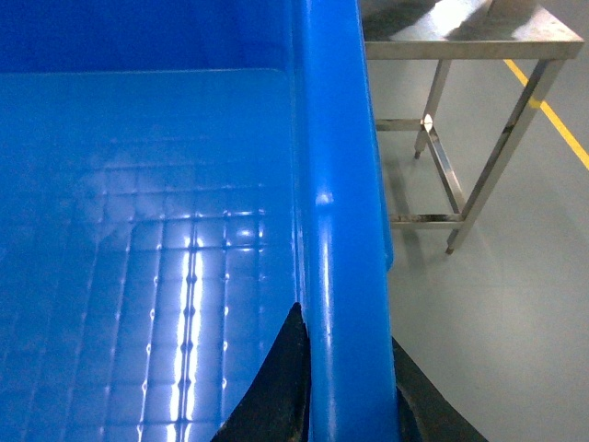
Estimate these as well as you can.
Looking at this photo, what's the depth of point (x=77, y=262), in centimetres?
23.7 centimetres
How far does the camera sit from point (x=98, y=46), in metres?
0.281 metres
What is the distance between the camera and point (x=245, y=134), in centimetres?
27.1 centimetres
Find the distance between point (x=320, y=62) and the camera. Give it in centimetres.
9.0 centimetres
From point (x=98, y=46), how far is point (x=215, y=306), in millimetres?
220 millimetres
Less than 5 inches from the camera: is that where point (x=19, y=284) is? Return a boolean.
false
